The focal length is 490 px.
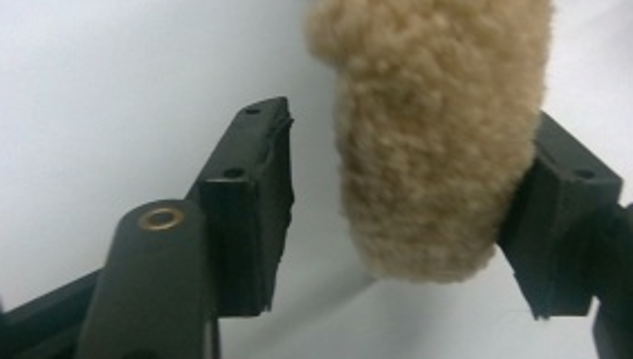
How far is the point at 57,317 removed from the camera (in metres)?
0.07

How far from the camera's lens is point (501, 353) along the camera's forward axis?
147 mm

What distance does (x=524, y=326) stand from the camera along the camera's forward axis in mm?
151

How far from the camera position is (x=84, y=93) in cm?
16.3

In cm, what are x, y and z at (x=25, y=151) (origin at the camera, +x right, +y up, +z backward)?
(-8.7, 0.9, -15.2)

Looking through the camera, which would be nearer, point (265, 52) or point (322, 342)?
point (322, 342)

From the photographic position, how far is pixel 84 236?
0.14 m

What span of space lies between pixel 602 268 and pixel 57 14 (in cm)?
18.3

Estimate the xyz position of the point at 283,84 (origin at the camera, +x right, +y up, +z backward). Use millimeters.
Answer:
(-11, 34, -176)

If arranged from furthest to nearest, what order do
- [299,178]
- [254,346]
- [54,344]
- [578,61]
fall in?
[578,61]
[299,178]
[254,346]
[54,344]

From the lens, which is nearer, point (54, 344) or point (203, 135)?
point (54, 344)

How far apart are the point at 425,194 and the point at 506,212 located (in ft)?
0.06

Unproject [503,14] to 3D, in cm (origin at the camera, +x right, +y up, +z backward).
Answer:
(2.8, 2.5, -7.1)

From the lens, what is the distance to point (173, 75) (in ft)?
0.56

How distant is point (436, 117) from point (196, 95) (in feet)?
0.36

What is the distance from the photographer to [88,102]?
0.16 m

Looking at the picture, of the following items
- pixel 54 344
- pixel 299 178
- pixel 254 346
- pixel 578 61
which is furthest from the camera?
pixel 578 61

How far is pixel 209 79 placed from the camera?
172 mm

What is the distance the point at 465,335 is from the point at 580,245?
3.08 inches

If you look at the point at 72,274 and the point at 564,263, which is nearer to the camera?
the point at 564,263

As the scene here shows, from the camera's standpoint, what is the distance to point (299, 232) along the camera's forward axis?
15.4 centimetres
